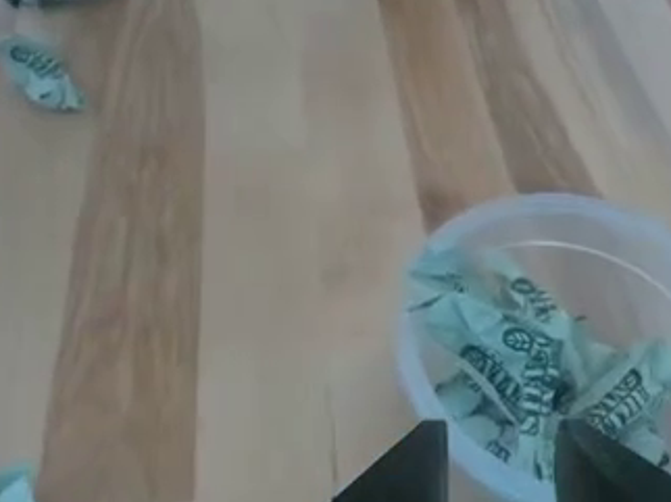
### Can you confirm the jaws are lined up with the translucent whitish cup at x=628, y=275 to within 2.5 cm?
Nope

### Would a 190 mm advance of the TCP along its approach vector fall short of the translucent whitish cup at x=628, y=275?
Nope

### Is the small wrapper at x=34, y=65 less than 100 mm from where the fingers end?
Nope

